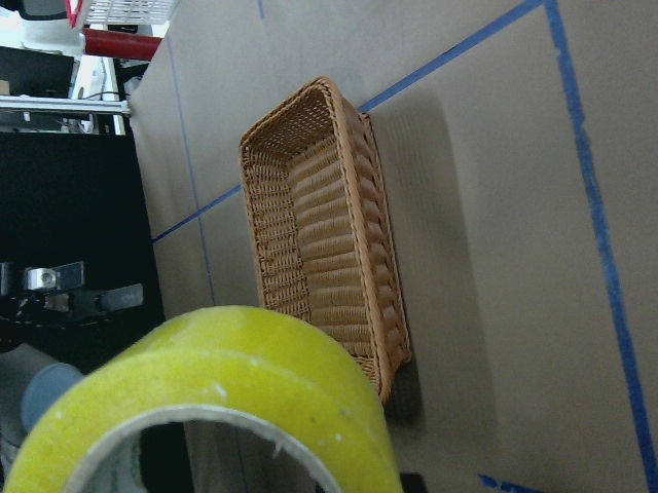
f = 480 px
I'd like to know which is nearer the camera: pixel x=506, y=392 or pixel x=158, y=274. Answer: The nearer one is pixel x=506, y=392.
Any idea how far pixel x=514, y=303 is from pixel x=400, y=84? Answer: Straight line: 0.24 metres.
How far would I have to move to get from pixel x=408, y=89 to pixel x=506, y=392 in a straight line? Answer: Estimated: 0.30 metres.
Identify whichever of pixel x=514, y=303 and pixel x=128, y=117 lies farther from the camera. Answer: Pixel x=128, y=117 is further away.
What is the distance between the camera and pixel x=400, y=84? Answer: 0.48 metres or so.
